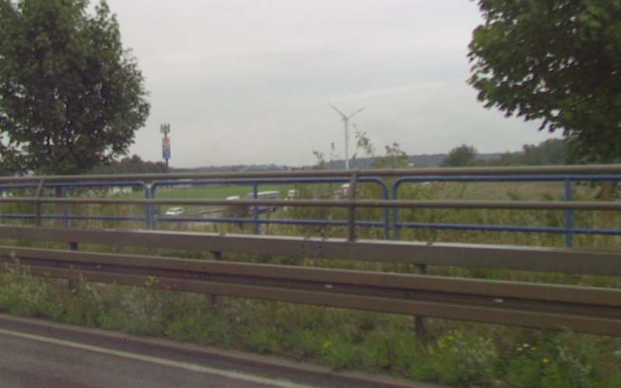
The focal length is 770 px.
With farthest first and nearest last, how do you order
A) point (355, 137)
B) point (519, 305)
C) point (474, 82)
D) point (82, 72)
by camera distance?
point (82, 72) → point (474, 82) → point (355, 137) → point (519, 305)

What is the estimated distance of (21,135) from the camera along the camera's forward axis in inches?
695

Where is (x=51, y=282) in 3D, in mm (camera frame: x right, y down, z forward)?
(-2852, 963, 8205)

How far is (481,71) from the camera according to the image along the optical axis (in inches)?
511

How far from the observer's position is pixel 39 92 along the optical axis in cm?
1689

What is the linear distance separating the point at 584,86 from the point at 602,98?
0.97 feet

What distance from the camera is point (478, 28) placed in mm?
12777

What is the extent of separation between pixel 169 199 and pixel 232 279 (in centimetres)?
120

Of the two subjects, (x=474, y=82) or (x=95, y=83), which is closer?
(x=474, y=82)

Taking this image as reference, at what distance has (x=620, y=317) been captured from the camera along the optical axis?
18.2ft

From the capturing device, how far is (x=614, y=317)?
18.3 feet

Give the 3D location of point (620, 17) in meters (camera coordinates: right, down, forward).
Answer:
(4.14, -2.37, 11.82)

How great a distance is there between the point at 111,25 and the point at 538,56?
1051 centimetres

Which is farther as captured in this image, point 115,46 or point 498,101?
point 115,46

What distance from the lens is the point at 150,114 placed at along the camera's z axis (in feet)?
59.8

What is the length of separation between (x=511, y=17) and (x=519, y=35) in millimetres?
492

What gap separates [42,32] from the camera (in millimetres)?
16776

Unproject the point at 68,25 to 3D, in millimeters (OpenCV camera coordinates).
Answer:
(-5396, -3681, 16576)

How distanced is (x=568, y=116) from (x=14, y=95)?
1277 centimetres

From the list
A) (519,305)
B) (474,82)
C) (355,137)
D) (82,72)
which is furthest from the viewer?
(82,72)

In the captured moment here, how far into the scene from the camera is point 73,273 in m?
7.77

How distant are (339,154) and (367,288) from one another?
23.5 feet

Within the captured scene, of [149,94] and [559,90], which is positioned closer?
[559,90]
